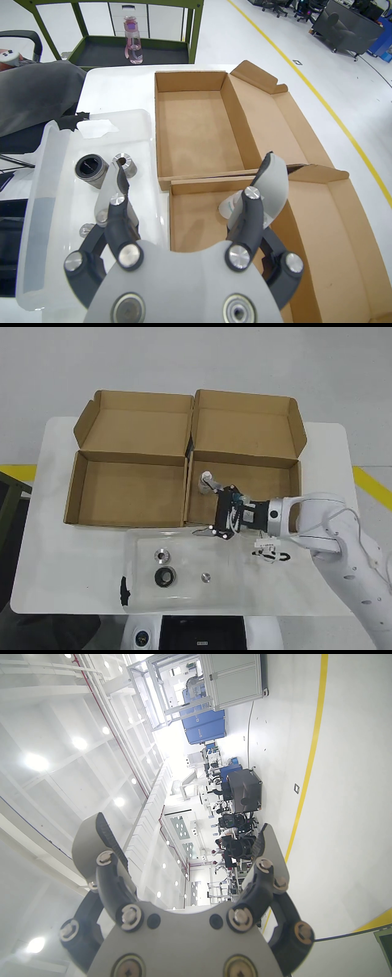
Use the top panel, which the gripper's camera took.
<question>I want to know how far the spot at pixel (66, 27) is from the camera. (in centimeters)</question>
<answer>Close to 175.9 centimeters.</answer>
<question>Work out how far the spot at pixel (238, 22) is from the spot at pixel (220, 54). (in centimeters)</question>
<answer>The distance is about 125.5 centimeters.</answer>
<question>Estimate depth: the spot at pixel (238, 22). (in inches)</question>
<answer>The spot at pixel (238, 22) sits about 92.8 inches away.</answer>
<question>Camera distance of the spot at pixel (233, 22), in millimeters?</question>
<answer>The camera is 2333 millimeters from the spot at pixel (233, 22).</answer>
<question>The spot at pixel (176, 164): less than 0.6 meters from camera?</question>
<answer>Yes.</answer>
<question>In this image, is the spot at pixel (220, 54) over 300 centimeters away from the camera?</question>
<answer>No.</answer>
